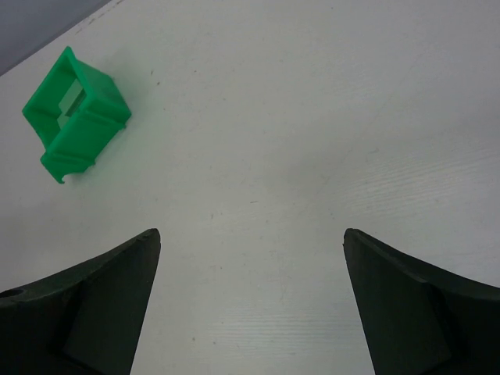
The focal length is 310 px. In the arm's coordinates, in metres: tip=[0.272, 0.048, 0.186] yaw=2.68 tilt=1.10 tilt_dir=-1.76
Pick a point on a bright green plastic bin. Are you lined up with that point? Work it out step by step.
Bright green plastic bin: pixel (82, 130)
Where the gripper would land if lowered vertically: (341, 235)
Gap right in the picture ≈ -0.365 m
Gap up in the picture ≈ 0.158 m
Picture right, in the arm's axes = (cos(yaw), sin(yaw)) = (cos(2.68), sin(2.68)) = (-0.895, 0.445)
Picture up, in the arm's axes = (-sin(yaw), cos(yaw)) = (-0.445, -0.895)
Move = gap right × picture right + gap up × picture up = -0.365 × (-0.895, 0.445) + 0.158 × (-0.445, -0.895) = (0.256, -0.304) m
New position = tip + move = (0.272, 0.048) + (0.256, -0.304) = (0.528, -0.256) m
Length of the move = √(0.256² + (-0.304)²) = 0.397 m
Lined up (within 0.02 m)? 0.397 ≥ 0.02, so no
